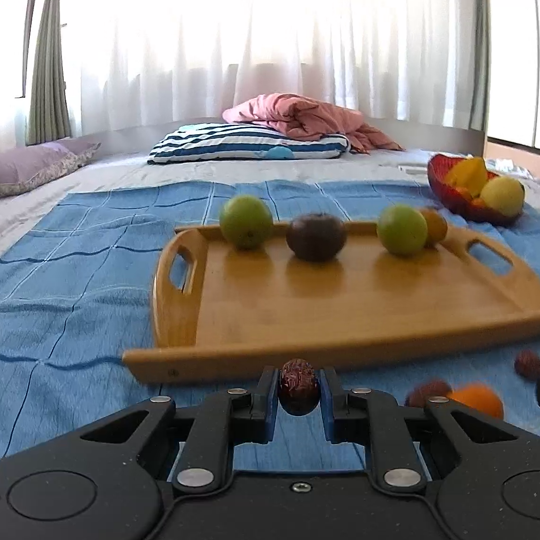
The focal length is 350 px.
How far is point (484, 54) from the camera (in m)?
1.46
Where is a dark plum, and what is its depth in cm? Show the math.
Pixel: (316, 237)
Opposite edges: (285, 238), (346, 238)
Size in pixels = 346 − 285 = 61 px
True size ≈ 6.4 cm
Depth = focal length × true size / size in pixels = 350 × 6.4 / 61 = 36.7 cm
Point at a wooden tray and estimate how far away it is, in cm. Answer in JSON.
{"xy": [350, 304], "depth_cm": 30.2}
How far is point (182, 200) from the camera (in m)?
0.58
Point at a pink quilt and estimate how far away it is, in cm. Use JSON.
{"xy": [308, 117], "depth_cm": 113.7}
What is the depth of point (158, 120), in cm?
146.9
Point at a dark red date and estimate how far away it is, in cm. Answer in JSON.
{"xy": [299, 387], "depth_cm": 12.7}
